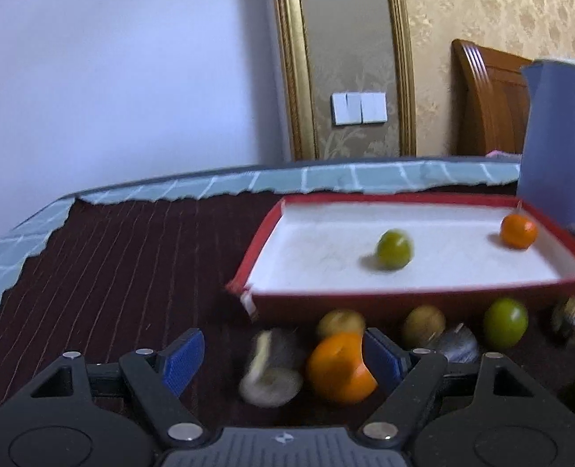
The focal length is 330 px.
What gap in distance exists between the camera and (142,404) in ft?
0.22

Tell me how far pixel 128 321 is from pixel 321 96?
0.81m

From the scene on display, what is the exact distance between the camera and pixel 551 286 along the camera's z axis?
0.19 metres

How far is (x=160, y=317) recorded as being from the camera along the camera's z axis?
0.27 meters

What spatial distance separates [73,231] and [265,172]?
0.38 m

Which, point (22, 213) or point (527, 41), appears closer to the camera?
point (22, 213)

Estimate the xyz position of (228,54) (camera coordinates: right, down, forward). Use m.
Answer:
(-0.169, -0.523, 0.862)

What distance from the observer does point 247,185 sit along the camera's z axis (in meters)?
0.58

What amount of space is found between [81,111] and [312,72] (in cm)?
69.7

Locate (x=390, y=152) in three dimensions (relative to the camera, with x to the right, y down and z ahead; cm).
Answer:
(32.2, -25.8, 99.6)

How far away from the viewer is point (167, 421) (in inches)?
2.38

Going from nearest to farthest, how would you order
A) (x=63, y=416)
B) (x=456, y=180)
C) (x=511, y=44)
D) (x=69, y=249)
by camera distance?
(x=63, y=416) → (x=69, y=249) → (x=456, y=180) → (x=511, y=44)

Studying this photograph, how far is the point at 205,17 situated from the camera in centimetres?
80.3

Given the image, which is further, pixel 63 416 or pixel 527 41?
pixel 527 41

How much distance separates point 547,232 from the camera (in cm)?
29.1

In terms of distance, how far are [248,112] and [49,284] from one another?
764mm

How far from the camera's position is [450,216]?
0.37m

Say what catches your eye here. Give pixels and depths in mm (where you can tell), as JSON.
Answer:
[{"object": "green fruit", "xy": [393, 249], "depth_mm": 283}, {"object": "blurred pale fruit", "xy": [271, 373], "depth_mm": 171}, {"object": "blue kettle", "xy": [570, 145]}, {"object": "orange", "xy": [517, 231], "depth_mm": 294}, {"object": "red-edged white tray", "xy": [414, 301], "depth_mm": 214}]
